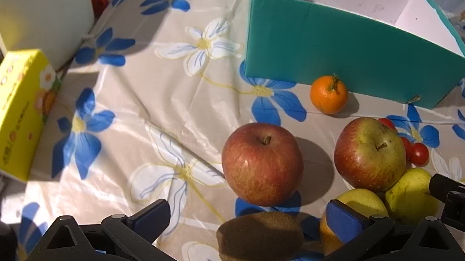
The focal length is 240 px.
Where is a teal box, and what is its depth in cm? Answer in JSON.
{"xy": [326, 12], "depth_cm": 18.0}
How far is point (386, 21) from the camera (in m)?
0.363
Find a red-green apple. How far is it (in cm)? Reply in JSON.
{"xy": [261, 157], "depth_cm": 16.9}
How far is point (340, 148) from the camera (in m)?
0.196
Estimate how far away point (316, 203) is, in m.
0.213
